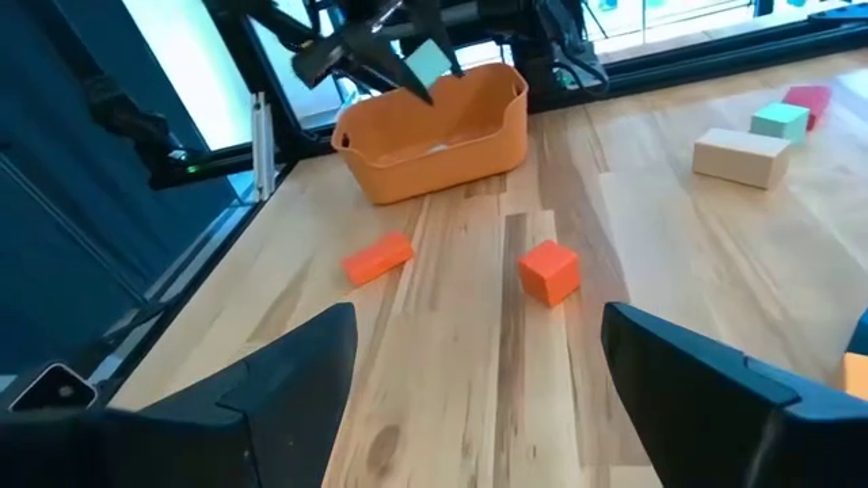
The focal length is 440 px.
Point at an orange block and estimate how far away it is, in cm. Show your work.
Position in the image: (551, 269)
Edge pixels: (526, 293), (572, 251)
Span in the image = √((572 − 526)² + (293 − 251)²) = 62 px
Physical span ≈ 4.4 cm
Depth = focal length × physical span ÷ span in the image = 440 × 4.4 ÷ 62 = 31.2 cm
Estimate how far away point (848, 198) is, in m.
0.314
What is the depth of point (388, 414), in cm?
27.6
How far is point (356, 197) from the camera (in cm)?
52.0
